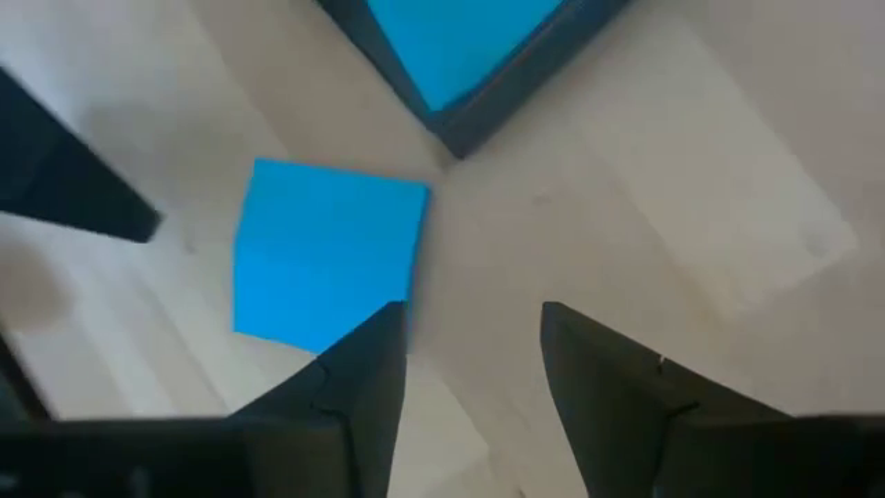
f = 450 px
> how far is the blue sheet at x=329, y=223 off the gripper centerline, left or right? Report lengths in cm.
5.4 cm to the left
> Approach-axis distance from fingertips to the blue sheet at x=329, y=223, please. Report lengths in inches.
2.8 in
